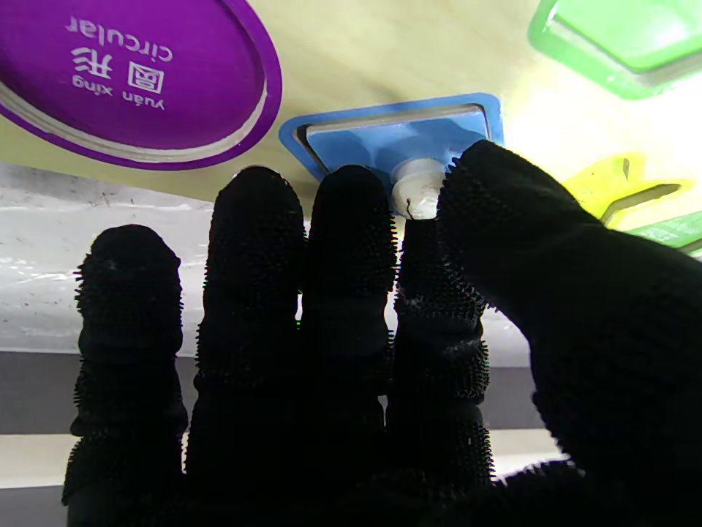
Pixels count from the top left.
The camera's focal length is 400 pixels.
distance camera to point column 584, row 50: 67 millimetres
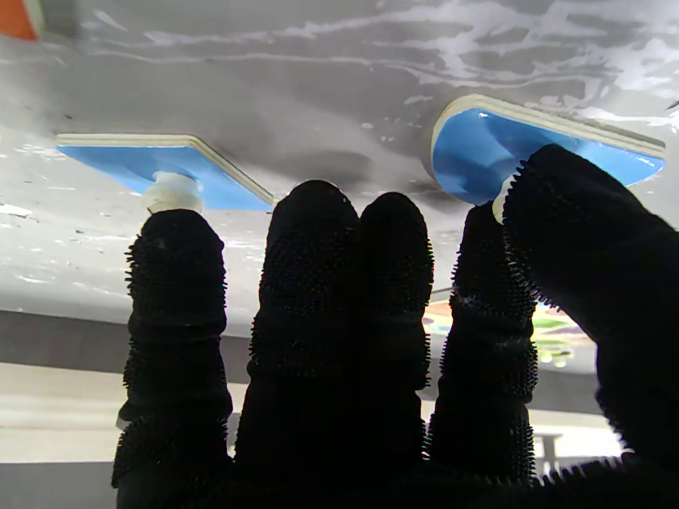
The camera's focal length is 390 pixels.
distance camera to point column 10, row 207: 139 millimetres
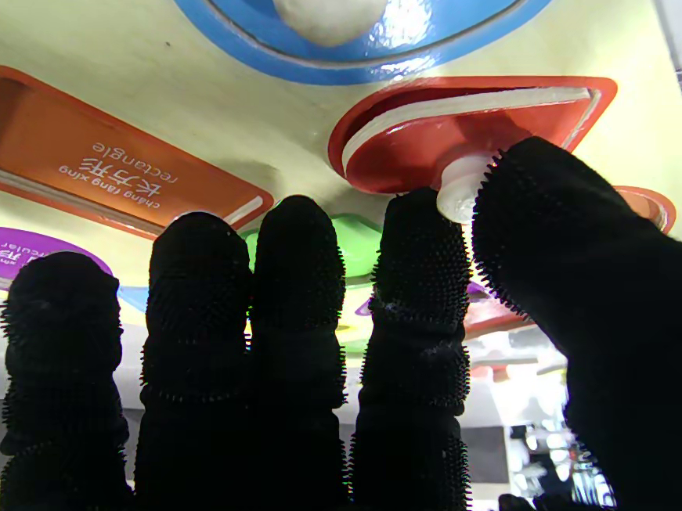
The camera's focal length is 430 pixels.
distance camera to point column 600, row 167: 108 millimetres
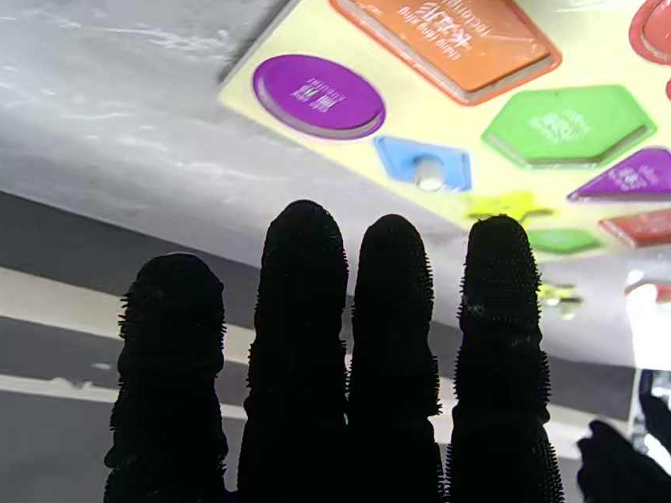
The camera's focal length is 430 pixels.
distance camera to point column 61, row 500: 397 millimetres
